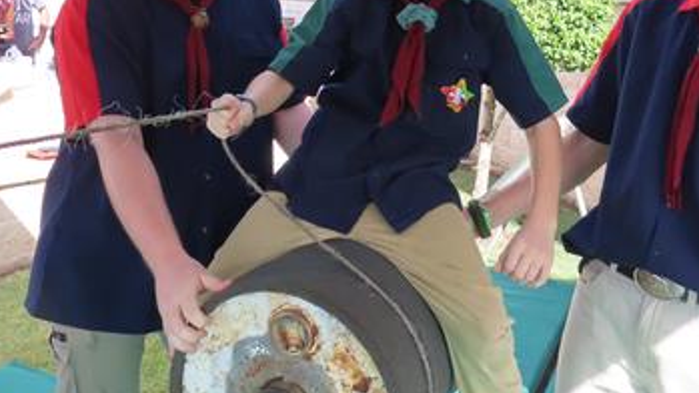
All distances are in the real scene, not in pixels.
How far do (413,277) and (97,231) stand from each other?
735 mm

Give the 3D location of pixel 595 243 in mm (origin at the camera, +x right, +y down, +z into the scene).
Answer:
(607, 115, 2272)

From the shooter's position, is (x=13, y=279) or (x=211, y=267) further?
(x=13, y=279)

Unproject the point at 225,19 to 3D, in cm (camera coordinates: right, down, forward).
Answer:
(-29, -41, 210)

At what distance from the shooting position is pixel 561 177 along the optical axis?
2234 mm

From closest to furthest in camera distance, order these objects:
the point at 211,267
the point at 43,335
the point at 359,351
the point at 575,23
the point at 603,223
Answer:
the point at 359,351, the point at 211,267, the point at 603,223, the point at 43,335, the point at 575,23

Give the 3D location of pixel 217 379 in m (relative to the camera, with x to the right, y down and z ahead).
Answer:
(-0.23, 0.31, 1.56)

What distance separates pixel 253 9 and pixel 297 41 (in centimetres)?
28

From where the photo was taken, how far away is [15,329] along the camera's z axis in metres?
5.14

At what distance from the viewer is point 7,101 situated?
21.4 feet

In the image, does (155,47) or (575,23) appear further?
(575,23)

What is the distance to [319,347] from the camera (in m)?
1.47

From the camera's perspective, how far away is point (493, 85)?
2043 millimetres

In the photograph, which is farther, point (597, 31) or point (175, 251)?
point (597, 31)

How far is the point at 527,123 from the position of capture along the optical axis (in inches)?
78.9

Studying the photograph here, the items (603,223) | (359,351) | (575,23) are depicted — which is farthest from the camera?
(575,23)

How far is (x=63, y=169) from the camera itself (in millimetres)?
2085

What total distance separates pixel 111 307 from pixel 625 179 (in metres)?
1.25

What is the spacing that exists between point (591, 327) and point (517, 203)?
1.20 feet

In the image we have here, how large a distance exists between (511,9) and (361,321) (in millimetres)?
935

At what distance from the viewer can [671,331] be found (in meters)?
2.13

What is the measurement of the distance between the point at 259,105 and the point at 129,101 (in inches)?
11.0

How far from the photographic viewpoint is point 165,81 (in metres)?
1.98
